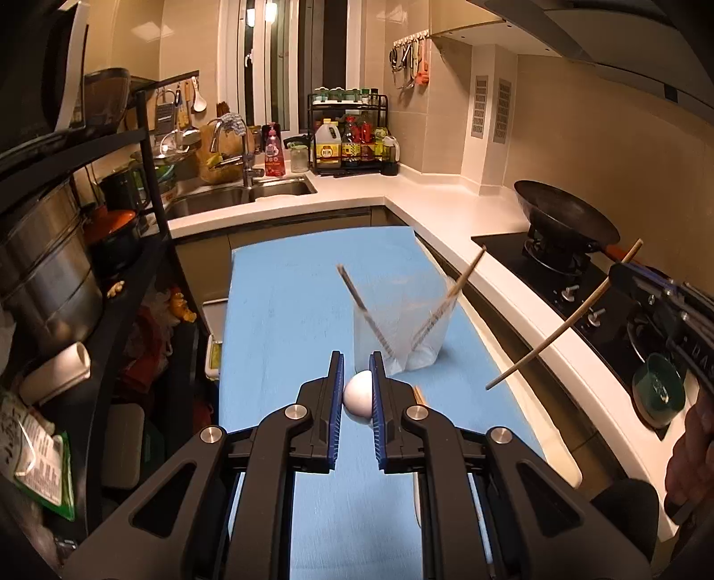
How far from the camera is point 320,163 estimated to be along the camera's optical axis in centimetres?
120.8

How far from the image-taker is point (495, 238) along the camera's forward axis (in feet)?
2.357

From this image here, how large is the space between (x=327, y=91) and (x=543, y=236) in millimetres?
1112

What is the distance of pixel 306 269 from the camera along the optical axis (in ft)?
2.189

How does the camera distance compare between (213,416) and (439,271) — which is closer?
(439,271)

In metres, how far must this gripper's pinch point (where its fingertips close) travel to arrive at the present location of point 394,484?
0.270

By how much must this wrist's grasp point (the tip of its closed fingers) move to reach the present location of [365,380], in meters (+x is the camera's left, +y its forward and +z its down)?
(-0.003, -0.017, 0.004)

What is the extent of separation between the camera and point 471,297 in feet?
2.049

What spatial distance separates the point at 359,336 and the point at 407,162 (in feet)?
3.537

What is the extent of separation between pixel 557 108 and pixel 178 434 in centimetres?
165.9

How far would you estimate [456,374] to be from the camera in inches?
16.96

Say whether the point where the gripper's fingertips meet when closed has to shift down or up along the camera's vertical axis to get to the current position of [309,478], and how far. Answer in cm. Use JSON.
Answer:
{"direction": "down", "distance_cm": 21.0}

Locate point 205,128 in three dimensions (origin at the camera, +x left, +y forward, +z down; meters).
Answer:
(0.727, 0.999, -0.777)

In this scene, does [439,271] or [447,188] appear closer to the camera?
[439,271]

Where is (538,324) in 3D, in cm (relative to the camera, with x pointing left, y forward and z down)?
(-35.1, 44.6, 6.6)

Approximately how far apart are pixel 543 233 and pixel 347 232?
0.557 m

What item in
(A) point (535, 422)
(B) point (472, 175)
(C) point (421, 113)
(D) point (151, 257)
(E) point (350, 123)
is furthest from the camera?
(E) point (350, 123)

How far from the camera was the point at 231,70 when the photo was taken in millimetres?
983

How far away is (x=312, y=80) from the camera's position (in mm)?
1151

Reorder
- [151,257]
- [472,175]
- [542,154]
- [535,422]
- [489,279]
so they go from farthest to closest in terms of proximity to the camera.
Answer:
1. [472,175]
2. [542,154]
3. [151,257]
4. [489,279]
5. [535,422]

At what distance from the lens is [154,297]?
80.5cm

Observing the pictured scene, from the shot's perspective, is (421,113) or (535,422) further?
(421,113)

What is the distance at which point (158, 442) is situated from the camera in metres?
0.481

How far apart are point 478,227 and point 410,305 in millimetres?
584

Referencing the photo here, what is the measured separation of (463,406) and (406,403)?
36.0 cm

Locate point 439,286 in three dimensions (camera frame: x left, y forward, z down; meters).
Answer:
(-0.122, 0.395, -0.006)

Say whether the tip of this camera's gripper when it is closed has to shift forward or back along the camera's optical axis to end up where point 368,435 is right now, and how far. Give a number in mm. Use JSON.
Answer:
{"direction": "forward", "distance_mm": 217}
